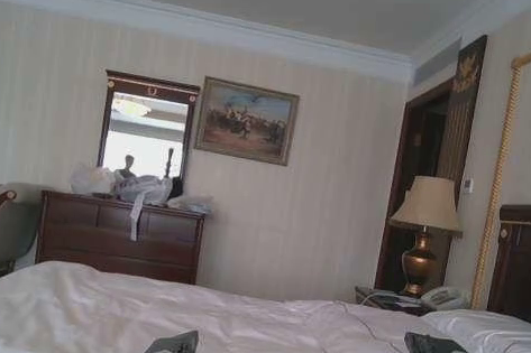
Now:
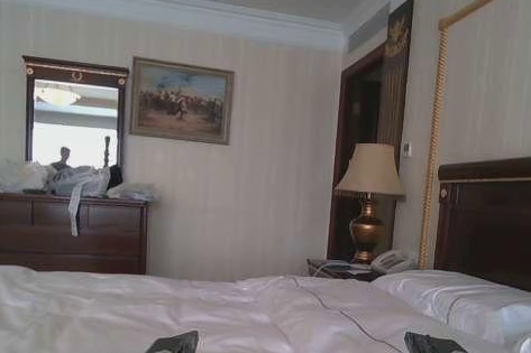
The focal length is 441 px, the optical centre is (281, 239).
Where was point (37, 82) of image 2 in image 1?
[116, 94]
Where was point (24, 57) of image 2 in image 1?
[107, 71]
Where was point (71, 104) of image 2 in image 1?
[143, 116]
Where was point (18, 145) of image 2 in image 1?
[92, 151]
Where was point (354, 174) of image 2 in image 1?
[410, 206]
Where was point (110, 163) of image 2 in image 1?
[172, 174]
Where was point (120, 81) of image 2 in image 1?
[191, 98]
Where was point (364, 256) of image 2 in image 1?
[414, 289]
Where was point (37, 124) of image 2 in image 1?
[112, 133]
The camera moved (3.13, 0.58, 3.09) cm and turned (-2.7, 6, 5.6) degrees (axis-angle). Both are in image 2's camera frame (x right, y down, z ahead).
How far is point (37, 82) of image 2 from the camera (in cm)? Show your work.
Same point in image 1: (116, 94)
Lens distortion: small
With the camera's turn undone = (116, 94) rotated by (2.7, -6, -5.6) degrees = (42, 83)
Disparity in x = 42 - 37 = 5 px, too small to triangulate
Depth: about 334.3 cm
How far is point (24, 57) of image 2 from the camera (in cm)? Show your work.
Same point in image 1: (107, 71)
Lens distortion: small
With the camera's turn undone = (107, 71) rotated by (2.7, -6, -5.6) degrees = (29, 59)
Disparity in x = 29 - 24 = 5 px, too small to triangulate
Depth: about 328.7 cm
